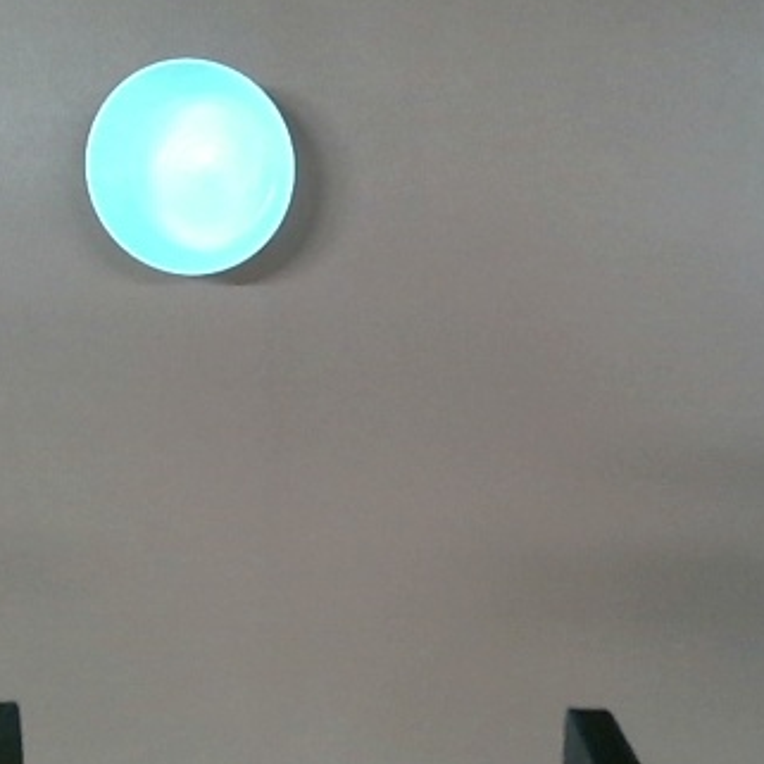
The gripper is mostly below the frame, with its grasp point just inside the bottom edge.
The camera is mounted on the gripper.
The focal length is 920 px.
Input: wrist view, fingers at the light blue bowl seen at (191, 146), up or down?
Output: To point straight at the light blue bowl, the robot's hand shifts in its camera picture up.
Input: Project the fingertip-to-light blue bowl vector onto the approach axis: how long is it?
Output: Moving straight along its axis, the tool tip reaches the level of the light blue bowl after 410 mm.
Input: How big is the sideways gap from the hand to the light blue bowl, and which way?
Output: Relative to the jaws, the side-to-side position of the light blue bowl is 88 mm to the left.
